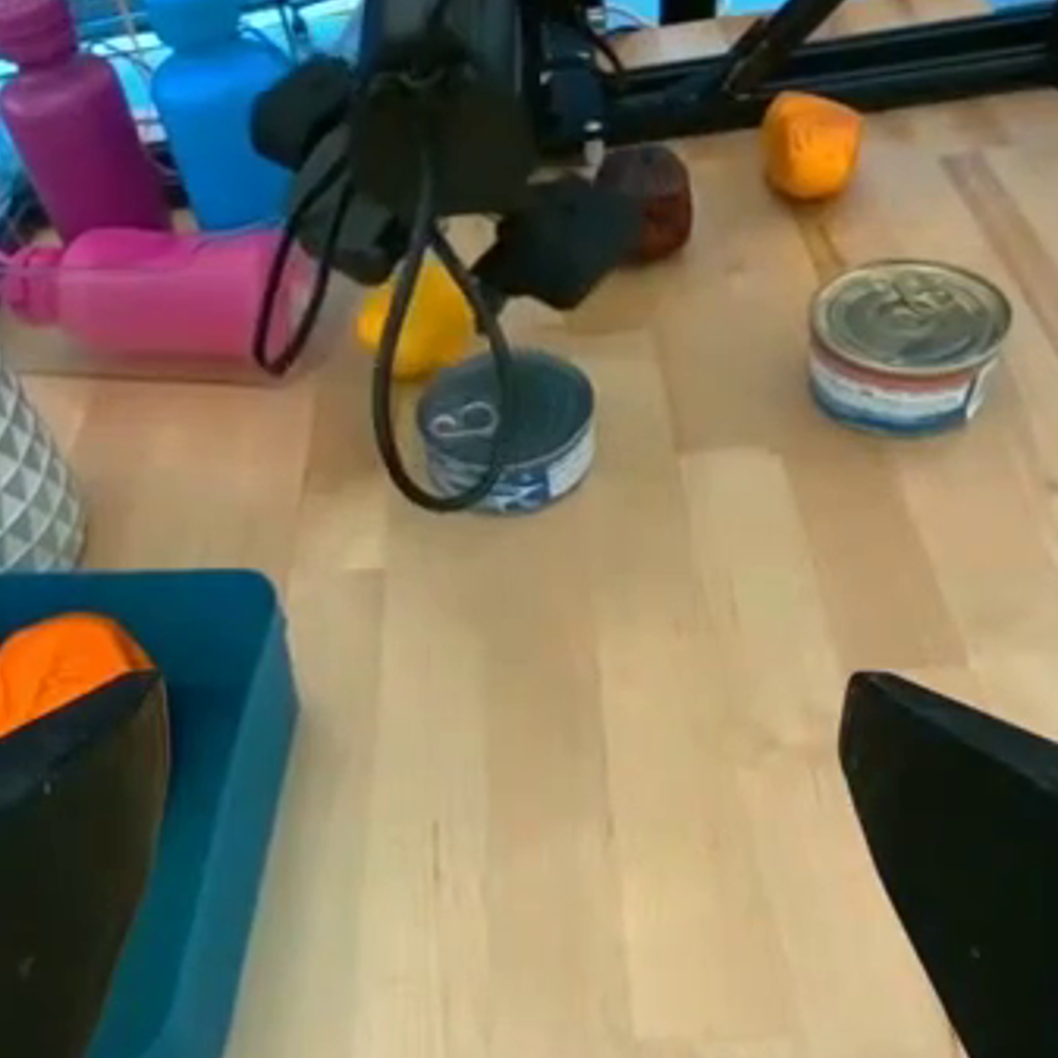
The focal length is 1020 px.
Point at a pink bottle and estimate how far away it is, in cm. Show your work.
Location: (64, 108)
Opposite edges: (10, 129), (116, 82)
Span in the image = √((116 - 10)² + (129 - 82)²) = 116 px
Physical span ≈ 6.9 cm
Depth = focal length · physical span / span in the image = 1020 · 6.9 / 116 = 60.7 cm
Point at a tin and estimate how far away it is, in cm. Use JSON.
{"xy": [908, 315], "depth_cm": 47.6}
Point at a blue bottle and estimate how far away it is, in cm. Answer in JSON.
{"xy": [224, 61], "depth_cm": 56.6}
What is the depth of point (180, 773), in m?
0.424
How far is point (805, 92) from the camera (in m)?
0.680
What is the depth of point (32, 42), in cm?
57.6
